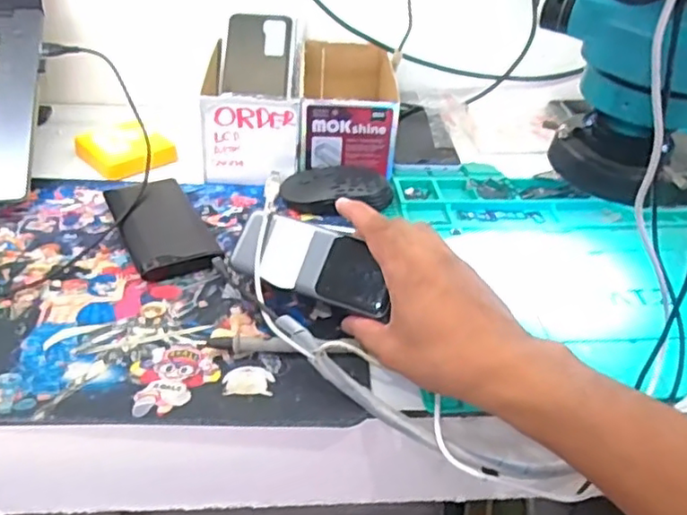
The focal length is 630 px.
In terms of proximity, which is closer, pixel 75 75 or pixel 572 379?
pixel 572 379

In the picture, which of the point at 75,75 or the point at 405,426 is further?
the point at 75,75

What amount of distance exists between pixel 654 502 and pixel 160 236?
0.42 m

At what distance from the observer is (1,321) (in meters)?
0.46

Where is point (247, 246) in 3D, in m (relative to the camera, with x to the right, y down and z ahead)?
(-0.072, -0.008, 0.467)

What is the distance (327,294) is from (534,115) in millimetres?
471

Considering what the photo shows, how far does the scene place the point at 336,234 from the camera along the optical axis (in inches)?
18.01

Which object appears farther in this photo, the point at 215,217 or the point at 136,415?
the point at 215,217

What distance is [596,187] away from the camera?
1.443ft

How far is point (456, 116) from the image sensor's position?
0.73 metres

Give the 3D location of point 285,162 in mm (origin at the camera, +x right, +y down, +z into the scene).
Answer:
(-57, -94, 621)

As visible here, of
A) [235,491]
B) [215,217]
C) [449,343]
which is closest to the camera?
[449,343]

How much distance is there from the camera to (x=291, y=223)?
0.47 metres

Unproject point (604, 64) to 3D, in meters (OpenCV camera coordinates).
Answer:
(0.167, -0.123, 0.400)

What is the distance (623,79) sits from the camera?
0.40 meters

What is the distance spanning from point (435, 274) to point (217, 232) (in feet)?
0.80

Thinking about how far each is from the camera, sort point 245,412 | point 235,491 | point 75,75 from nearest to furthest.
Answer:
point 245,412 → point 235,491 → point 75,75

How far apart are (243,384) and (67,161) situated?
14.68 inches

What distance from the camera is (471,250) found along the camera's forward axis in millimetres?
579

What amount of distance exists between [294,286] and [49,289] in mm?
198

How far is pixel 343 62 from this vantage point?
2.410 feet

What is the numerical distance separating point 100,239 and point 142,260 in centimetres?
5.2

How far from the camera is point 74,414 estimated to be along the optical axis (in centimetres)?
40.2
